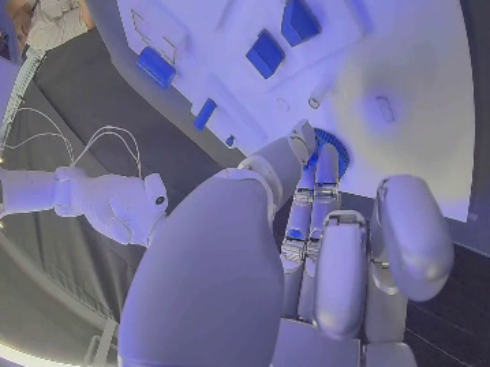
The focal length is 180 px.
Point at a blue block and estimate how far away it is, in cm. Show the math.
Location: (265, 55)
Edge pixels: (254, 43), (276, 66)
Span in pixels = √((276 - 254)² + (66 - 43)²) = 32 px
Actual span ≈ 2.0 cm
Distance = focal length × actual span / span in pixels = 180 × 2.0 / 32 = 11.2 cm
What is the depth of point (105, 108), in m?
0.797
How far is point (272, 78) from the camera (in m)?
0.150
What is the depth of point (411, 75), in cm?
7.6
